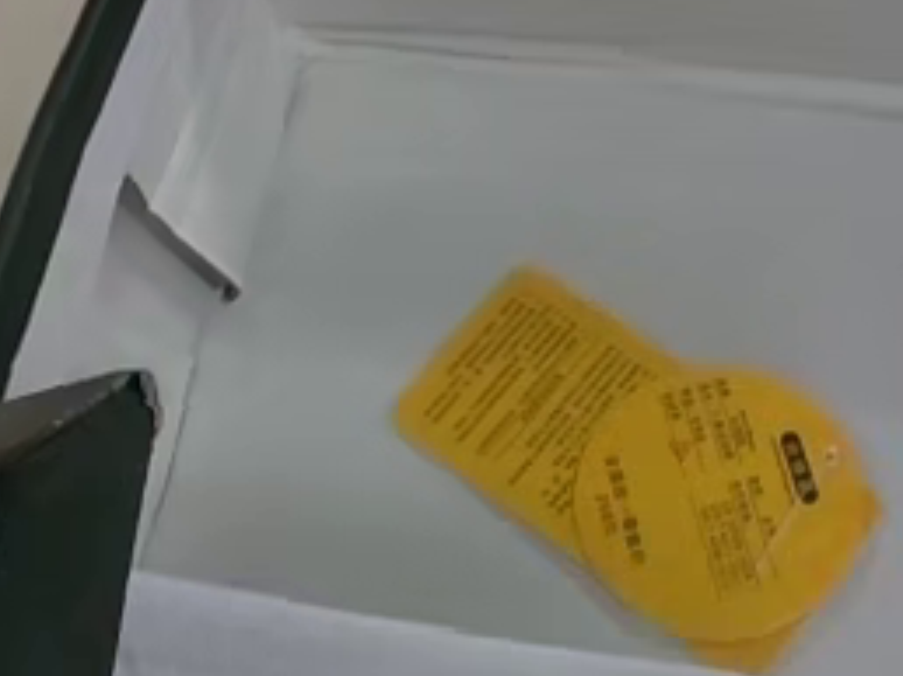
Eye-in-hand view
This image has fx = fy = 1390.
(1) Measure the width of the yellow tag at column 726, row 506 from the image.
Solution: ~4.3 centimetres
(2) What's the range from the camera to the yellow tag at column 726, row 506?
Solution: ~21.1 centimetres
